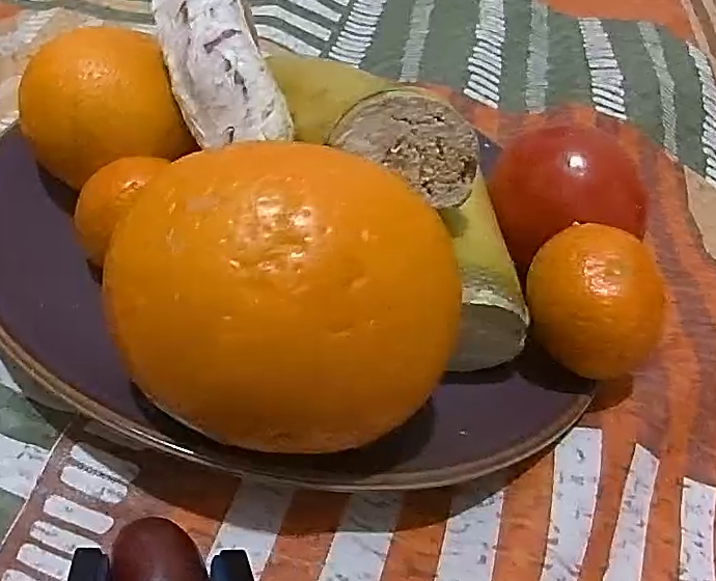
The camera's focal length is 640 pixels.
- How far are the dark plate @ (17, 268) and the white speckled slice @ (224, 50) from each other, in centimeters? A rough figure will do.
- Roughly 8 centimeters.
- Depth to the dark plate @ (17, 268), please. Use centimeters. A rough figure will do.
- Roughly 15 centimeters.
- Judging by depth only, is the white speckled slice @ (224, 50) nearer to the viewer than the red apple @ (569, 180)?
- Yes.
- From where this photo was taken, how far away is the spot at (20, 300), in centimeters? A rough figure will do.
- Roughly 14 centimeters.
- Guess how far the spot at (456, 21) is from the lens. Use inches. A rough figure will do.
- Roughly 13 inches.
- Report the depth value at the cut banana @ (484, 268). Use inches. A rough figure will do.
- Roughly 6 inches.
